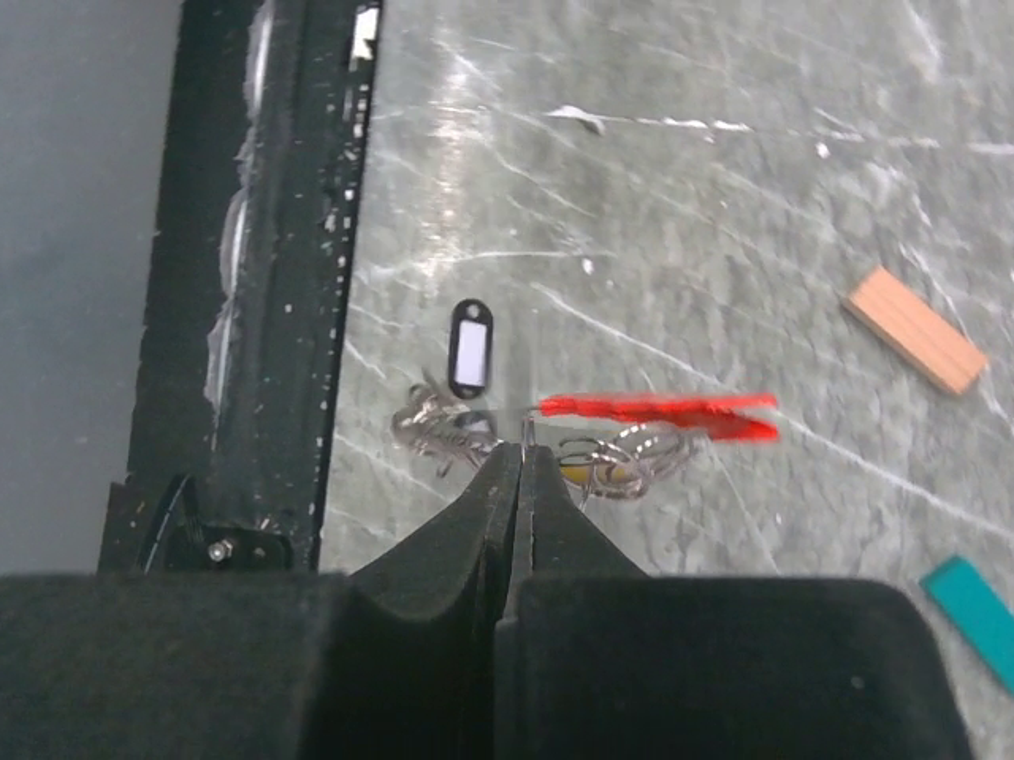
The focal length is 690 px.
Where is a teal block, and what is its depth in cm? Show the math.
Location: (957, 586)
Edges: (973, 645), (1012, 613)
Size in pixels = √((1012 - 973)² + (645 - 613)²) = 50 px
True size ≈ 2.6 cm
Depth = focal length × true size / size in pixels = 690 × 2.6 / 50 = 35.9 cm
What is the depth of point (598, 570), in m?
0.081
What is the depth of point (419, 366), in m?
0.389
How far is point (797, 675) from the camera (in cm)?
3.0
